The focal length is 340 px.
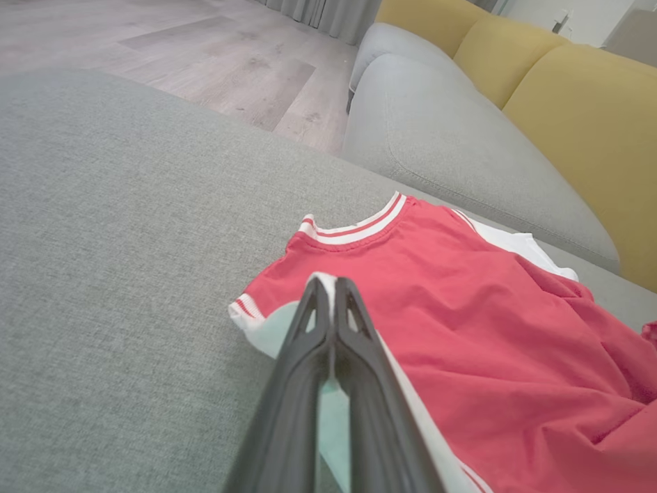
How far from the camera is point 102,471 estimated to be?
126mm

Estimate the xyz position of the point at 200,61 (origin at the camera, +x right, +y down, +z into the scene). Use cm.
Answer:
(-57.4, -82.8, 153.4)

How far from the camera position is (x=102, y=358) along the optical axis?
15.3 cm

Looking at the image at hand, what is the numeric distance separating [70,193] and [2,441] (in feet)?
0.49

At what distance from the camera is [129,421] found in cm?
14.0

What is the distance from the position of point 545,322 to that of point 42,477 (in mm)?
296

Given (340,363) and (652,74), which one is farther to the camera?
(652,74)

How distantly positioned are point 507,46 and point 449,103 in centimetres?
111.6

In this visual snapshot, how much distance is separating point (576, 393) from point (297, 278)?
186 millimetres

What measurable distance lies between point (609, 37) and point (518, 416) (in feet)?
6.54

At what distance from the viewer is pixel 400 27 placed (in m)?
2.43

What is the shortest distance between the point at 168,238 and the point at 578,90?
1328mm

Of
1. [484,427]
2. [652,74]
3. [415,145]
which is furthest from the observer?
[652,74]

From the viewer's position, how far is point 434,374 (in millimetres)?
193

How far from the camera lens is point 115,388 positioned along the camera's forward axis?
146 millimetres

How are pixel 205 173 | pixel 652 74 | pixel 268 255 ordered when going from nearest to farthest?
pixel 268 255 → pixel 205 173 → pixel 652 74

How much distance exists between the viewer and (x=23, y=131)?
9.85 inches

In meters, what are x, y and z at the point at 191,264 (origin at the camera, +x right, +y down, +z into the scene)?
(-0.083, 0.011, 0.206)

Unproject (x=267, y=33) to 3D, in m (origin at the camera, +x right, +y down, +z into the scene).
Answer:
(-0.426, -1.497, 2.412)

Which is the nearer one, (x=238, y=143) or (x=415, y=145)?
(x=238, y=143)

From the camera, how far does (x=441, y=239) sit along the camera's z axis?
1.021ft

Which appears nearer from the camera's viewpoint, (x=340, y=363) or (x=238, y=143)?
(x=340, y=363)

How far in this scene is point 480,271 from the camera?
0.28 m
